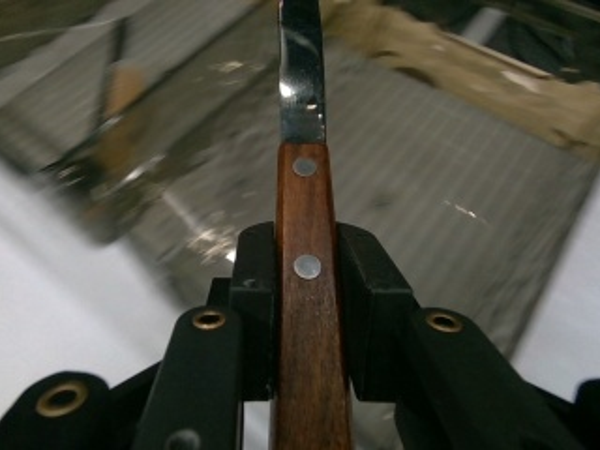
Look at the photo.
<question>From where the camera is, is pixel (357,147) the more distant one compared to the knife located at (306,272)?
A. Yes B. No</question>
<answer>A. Yes</answer>
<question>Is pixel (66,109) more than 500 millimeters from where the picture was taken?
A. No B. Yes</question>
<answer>A. No</answer>
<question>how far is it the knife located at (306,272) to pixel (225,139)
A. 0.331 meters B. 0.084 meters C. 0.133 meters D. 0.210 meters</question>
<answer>D. 0.210 meters</answer>
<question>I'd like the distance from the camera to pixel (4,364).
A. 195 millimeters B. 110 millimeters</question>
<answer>A. 195 millimeters</answer>
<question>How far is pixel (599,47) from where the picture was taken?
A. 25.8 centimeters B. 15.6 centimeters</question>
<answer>A. 25.8 centimeters</answer>
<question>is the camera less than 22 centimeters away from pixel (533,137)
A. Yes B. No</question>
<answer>B. No</answer>
